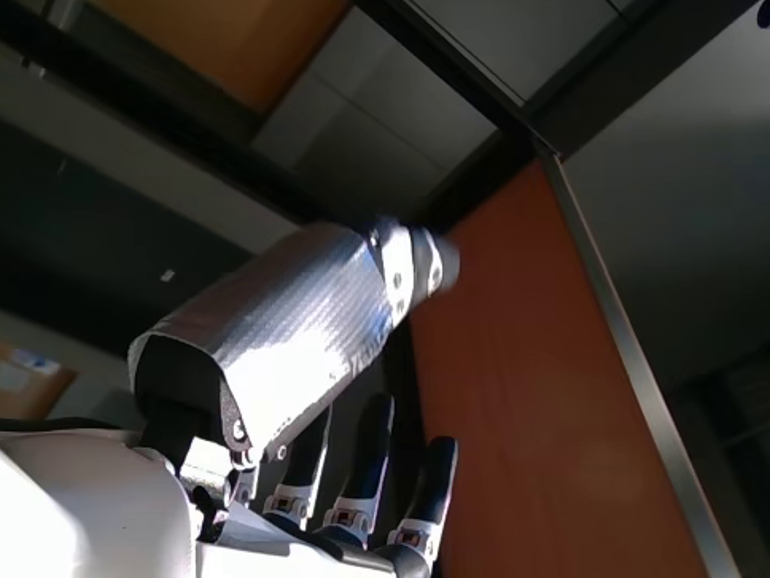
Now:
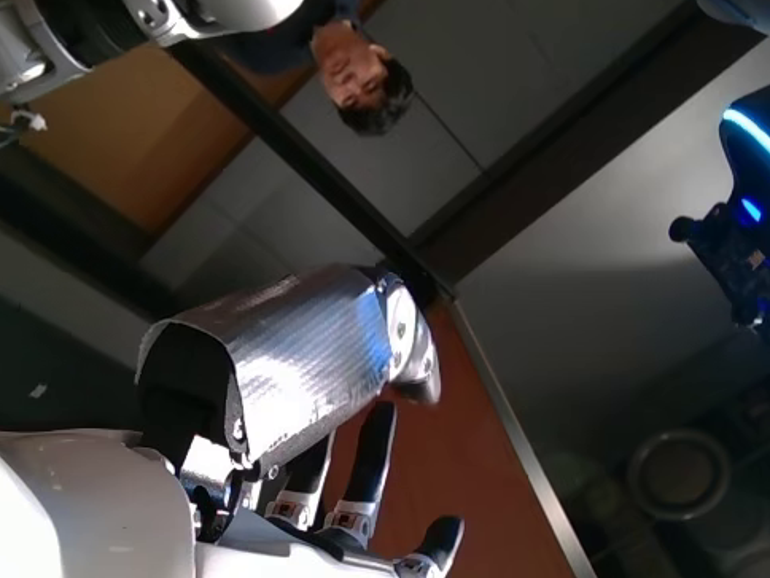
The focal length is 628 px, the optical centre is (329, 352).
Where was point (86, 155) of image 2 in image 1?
[193, 36]
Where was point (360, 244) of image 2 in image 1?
[476, 110]
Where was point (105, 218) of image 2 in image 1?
[216, 102]
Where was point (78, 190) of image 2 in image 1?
[188, 74]
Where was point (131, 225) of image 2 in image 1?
[241, 107]
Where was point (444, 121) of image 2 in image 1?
out of view
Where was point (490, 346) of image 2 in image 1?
[620, 215]
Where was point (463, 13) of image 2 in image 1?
out of view
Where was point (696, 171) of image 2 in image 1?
out of view
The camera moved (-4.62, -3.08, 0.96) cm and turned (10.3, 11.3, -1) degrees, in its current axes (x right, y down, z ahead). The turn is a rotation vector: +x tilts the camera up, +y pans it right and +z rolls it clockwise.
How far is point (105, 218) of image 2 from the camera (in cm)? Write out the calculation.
Same point in image 1: (216, 102)
Lens distortion: small
Without the rotation = (216, 102) rotated by (-10.3, -11.3, 1) degrees = (95, 213)
Disparity in x = 95 - 105 = -10 px
Pixels from centre = 95 - 329 = -234 px
Depth = (focal length * move right - pixels from centre * move ahead) / disparity = (628 * (-4.62) - (-234) * 0.96) / (-10) = (-2901.36 - (-224.64)) / (-10) = -2676.72 / (-10) = 267.7 cm
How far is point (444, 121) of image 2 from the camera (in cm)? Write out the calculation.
Same point in image 1: out of view, so can't triangulate
Depth ~ 234.1 cm
